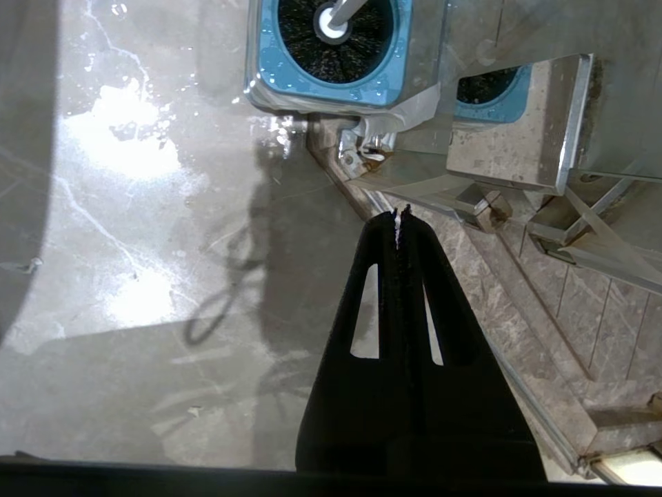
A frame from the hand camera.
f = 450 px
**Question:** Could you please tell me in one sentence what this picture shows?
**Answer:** A black gripper points over a wet, shiny grey floor, with a blue-rimmed spin mop bucket at the top and metal and tiled surfaces on the right.

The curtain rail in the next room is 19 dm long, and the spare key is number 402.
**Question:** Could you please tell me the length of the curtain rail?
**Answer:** 19 dm

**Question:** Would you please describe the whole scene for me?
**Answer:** The view looks past a black gripper with slotted fingers towards a glossy, wet-looking grey floor with pale veins. At the top is a blue-rimmed container with a dark round basket and a pale pole in it, and a reflective surface beside it seems to mirror part of it. Metal edges and brownish tiled surfaces fill the right side, while bright reflections and shadows fall across the floor.

**Question:** How long would a straight line from the point at 332,65 to the point at 32,353 be?
**Answer:** Approx. 412 mm

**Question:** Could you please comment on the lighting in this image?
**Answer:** The lighting is uneven, with bright glare reflecting off the floor on the left.

